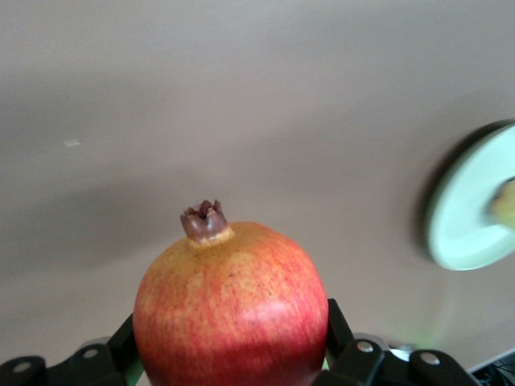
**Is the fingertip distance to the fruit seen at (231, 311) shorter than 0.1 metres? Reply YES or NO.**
YES

